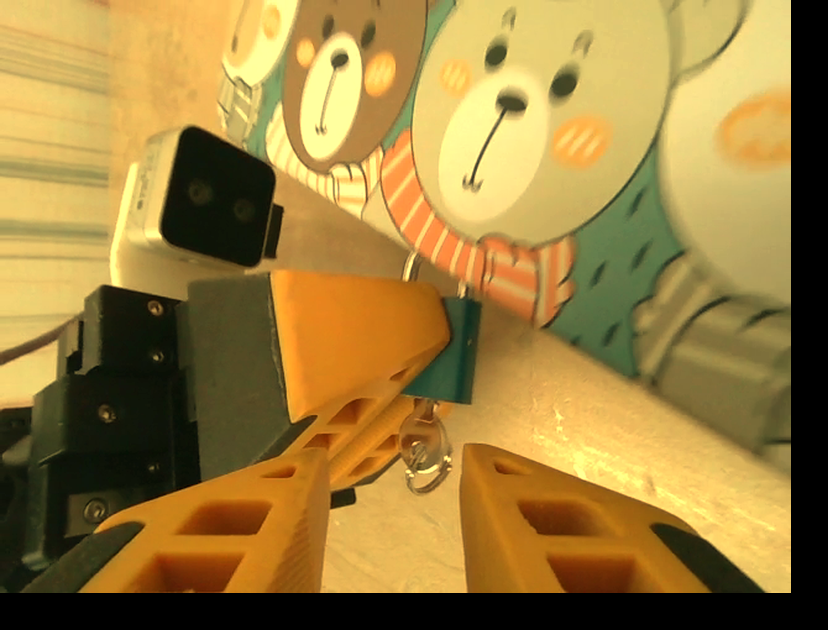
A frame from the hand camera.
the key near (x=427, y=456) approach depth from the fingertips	2 cm.
